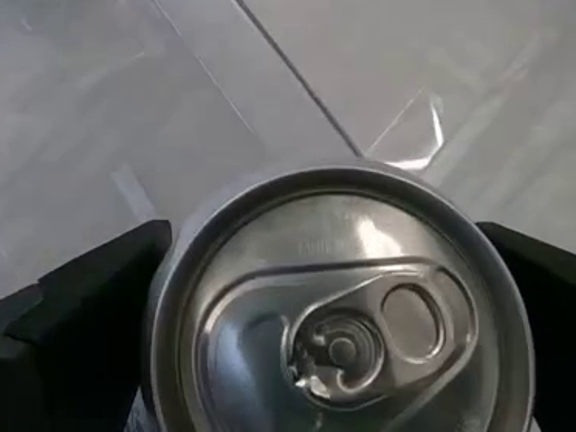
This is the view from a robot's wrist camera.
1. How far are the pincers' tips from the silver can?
About 35 millimetres
